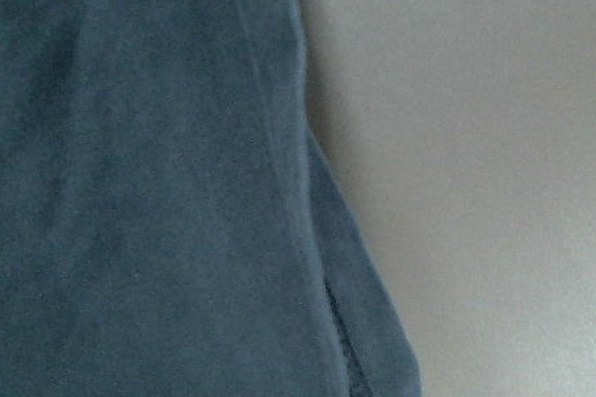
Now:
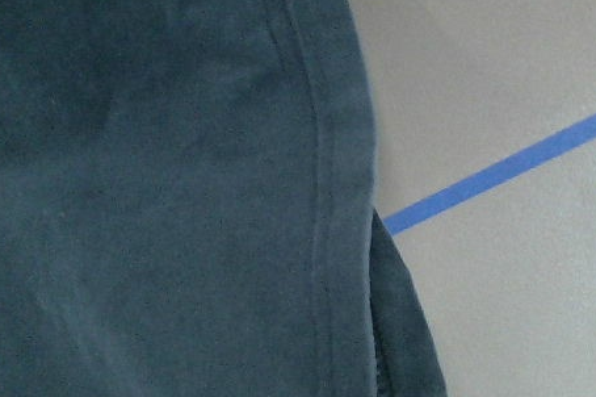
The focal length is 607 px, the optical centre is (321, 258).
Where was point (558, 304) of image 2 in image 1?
out of view
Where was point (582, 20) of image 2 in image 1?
out of view
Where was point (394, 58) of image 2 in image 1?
[513, 290]
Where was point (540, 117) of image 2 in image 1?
out of view
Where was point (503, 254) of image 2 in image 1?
out of view
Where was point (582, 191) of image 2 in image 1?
out of view
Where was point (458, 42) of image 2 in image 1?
[594, 271]
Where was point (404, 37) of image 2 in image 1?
[526, 265]
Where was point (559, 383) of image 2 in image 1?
out of view
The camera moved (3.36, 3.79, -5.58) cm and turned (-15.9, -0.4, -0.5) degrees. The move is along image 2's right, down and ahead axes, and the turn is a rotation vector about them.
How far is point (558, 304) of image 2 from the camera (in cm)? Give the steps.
Same point in image 1: out of view, so can't triangulate
Estimated depth ≈ 29.8 cm
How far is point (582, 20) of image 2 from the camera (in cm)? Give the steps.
Same point in image 1: out of view, so can't triangulate
Estimated depth ≈ 23.6 cm
